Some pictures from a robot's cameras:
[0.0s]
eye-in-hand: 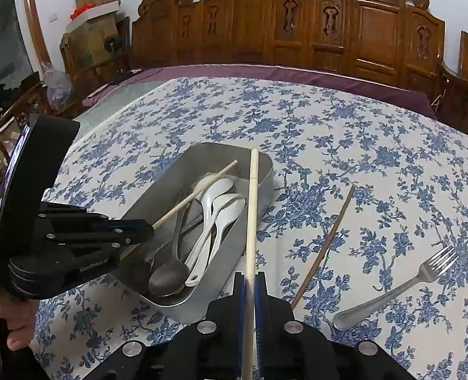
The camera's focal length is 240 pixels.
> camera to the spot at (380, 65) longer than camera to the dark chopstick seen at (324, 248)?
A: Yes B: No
A
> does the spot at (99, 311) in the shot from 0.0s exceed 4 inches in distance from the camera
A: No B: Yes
B
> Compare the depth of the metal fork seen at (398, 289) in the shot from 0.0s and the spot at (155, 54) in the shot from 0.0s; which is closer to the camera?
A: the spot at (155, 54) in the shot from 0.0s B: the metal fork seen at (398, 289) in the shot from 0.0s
B
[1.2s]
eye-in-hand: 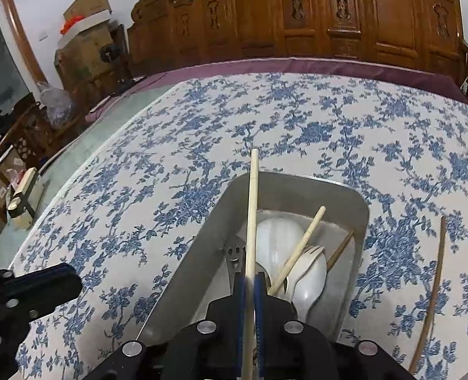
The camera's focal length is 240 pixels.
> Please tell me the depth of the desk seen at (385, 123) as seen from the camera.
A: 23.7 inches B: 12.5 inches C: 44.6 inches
B
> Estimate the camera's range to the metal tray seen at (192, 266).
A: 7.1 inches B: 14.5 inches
A
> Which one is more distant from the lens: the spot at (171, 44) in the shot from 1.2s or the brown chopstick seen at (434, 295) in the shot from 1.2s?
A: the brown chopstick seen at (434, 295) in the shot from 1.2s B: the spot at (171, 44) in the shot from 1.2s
B
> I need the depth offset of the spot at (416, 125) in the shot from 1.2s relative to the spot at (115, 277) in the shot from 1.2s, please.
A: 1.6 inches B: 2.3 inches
B
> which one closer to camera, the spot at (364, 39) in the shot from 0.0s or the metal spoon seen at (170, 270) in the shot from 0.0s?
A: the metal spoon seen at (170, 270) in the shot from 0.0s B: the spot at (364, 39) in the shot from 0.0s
A
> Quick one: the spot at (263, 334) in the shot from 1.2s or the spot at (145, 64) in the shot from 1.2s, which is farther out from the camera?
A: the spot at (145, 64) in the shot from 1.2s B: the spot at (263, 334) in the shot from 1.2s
A
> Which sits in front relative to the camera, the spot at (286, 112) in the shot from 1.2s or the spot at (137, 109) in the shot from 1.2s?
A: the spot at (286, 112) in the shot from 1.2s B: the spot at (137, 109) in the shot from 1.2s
A
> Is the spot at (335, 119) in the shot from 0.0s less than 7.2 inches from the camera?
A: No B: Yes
A
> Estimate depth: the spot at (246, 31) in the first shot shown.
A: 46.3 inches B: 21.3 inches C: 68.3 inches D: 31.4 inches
A
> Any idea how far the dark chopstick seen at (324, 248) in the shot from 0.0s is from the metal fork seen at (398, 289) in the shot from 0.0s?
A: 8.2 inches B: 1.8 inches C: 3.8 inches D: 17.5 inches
C
